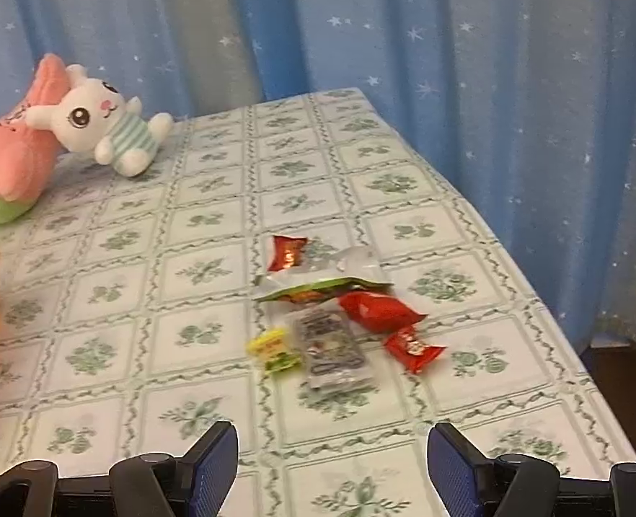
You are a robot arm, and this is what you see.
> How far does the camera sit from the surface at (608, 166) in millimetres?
932
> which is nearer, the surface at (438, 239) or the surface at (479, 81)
surface at (438, 239)
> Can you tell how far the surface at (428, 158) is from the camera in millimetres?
1020
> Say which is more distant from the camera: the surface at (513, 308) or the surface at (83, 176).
surface at (83, 176)
